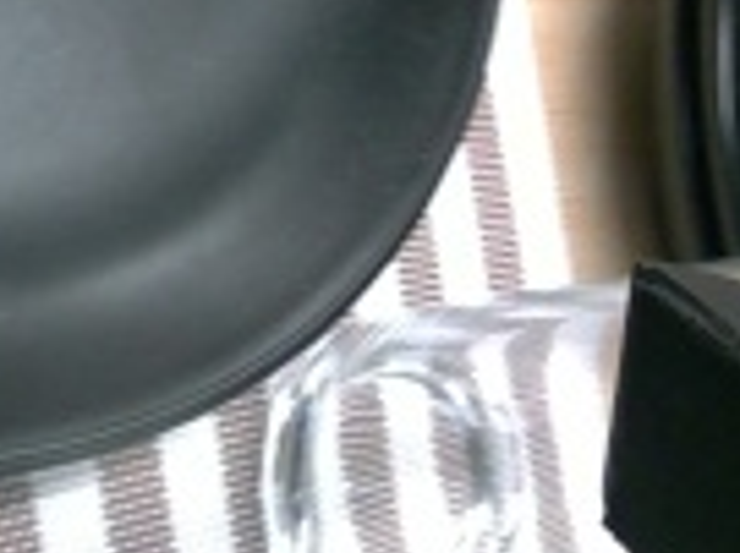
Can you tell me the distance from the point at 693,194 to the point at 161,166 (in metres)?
0.111

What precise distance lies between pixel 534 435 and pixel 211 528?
0.059 meters

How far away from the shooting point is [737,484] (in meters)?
0.092

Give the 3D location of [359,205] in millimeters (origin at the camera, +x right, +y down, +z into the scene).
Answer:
(-2, -11, 186)

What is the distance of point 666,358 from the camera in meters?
0.101

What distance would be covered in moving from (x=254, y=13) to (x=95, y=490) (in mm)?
81

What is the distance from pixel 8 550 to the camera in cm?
16.4

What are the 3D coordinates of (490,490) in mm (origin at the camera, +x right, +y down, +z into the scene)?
(15, 28, 160)

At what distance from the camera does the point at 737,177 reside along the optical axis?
0.233 metres

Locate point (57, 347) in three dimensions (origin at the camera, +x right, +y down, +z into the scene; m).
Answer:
(-0.041, 0.009, 0.153)

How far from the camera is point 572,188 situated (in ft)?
0.855

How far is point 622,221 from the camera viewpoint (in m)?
0.270

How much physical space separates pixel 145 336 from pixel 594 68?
14.5 cm

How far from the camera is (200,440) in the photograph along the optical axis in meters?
0.189

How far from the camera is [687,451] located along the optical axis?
9.8 cm

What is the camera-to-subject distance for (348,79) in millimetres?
196
